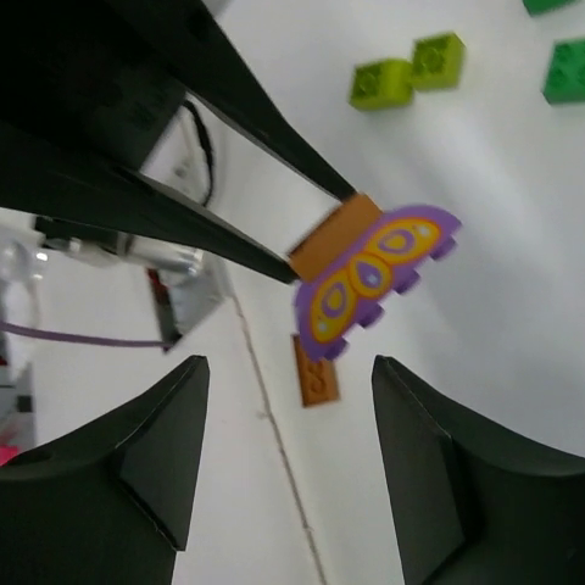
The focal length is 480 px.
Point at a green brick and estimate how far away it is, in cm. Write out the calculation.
Position in the image: (580, 70)
Opposite edges: (579, 40), (582, 102)
Size in the image = sqrt((582 - 579)^2 + (102 - 40)^2) = 62 px
True size ≈ 3.5 cm
Distance = focal length * true size / size in the image = 480 * 3.5 / 62 = 27.1 cm
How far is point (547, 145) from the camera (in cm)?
30.1
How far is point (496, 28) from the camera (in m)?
0.335
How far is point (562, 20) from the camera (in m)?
0.305
